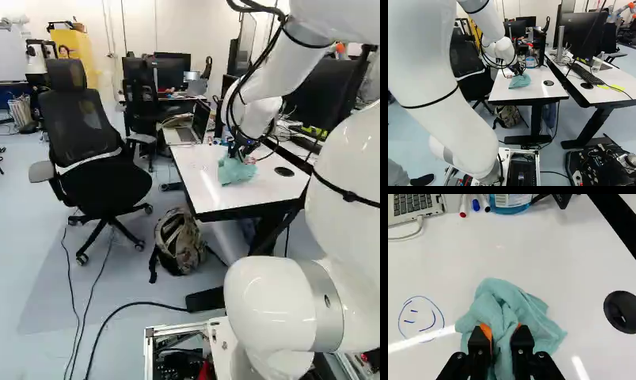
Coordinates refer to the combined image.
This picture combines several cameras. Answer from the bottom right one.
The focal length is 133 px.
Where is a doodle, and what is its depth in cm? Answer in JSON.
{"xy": [421, 319], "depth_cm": 26.7}
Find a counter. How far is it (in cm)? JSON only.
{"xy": [568, 265], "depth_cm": 30.3}
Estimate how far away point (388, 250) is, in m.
0.32
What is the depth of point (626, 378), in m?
0.23
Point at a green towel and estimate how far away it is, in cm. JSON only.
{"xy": [513, 302], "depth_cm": 15.6}
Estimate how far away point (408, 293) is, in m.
0.28
